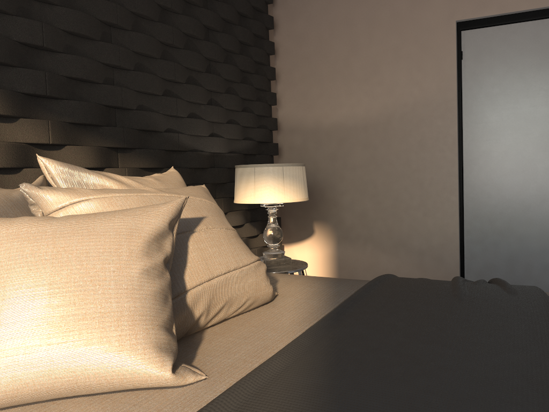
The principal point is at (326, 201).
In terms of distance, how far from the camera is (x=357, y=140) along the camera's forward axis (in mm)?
3700

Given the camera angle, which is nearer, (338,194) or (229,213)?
(229,213)

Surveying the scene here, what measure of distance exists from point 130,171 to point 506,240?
8.25 ft

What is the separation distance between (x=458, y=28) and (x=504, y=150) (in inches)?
36.8

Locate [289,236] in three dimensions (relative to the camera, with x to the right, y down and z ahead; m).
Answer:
(-0.31, 0.30, 4.00)

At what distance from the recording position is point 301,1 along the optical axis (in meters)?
3.81

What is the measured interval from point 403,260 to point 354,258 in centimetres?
40

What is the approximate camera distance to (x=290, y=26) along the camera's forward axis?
3865 millimetres

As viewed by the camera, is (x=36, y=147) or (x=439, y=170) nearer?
(x=36, y=147)

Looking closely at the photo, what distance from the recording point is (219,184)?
3130 mm

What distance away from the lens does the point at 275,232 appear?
290 cm

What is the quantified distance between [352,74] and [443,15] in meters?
0.78

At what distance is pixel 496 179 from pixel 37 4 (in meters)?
2.86

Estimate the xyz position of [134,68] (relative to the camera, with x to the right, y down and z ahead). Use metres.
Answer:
(-0.99, -0.68, 2.42)

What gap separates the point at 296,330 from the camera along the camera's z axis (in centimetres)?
128

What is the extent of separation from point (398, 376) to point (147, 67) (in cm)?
221

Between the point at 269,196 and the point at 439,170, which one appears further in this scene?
the point at 439,170

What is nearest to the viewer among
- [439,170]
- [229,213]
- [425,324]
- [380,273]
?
[425,324]

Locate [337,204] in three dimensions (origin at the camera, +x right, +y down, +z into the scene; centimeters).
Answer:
(9, 2, 380)

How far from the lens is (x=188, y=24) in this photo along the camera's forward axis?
280cm

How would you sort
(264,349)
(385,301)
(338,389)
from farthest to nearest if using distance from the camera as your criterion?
(385,301), (264,349), (338,389)

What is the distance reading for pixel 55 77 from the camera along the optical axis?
200 cm

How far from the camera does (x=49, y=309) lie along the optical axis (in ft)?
2.88
